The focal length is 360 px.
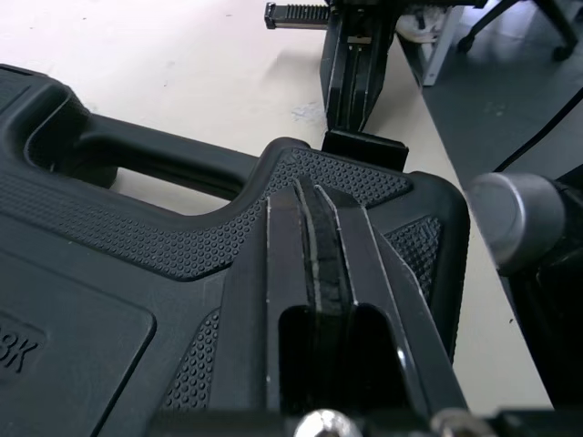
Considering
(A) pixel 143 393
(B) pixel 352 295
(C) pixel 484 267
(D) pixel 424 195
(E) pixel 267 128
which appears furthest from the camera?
(E) pixel 267 128

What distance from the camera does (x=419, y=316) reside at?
6.0cm

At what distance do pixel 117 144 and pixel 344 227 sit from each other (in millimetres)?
131

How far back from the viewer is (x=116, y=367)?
8.8 cm

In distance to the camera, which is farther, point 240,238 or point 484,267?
point 484,267

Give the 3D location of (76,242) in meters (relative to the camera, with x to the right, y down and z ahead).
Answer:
(-0.065, 0.008, 0.108)

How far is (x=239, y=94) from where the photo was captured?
0.732 feet

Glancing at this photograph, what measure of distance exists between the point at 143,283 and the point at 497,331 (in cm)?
12.4

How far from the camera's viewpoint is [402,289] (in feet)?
0.209

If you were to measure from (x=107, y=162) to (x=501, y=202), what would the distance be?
0.969 feet

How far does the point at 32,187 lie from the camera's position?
0.121 meters

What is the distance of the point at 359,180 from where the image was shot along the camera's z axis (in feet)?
0.377

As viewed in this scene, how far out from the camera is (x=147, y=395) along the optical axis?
0.083 m

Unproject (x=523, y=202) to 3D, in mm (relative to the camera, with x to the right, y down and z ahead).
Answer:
(189, -11, 290)

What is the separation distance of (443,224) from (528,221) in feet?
0.759

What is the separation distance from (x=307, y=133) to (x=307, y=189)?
0.334 feet

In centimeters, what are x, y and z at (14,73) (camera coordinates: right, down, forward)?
(-12.0, -6.2, 15.6)

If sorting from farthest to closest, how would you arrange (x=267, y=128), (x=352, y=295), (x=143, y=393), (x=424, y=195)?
1. (x=267, y=128)
2. (x=424, y=195)
3. (x=143, y=393)
4. (x=352, y=295)

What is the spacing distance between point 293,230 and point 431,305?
1.62 inches

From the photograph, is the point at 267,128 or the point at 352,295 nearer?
the point at 352,295

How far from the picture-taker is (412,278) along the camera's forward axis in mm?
68

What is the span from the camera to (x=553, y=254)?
299 millimetres
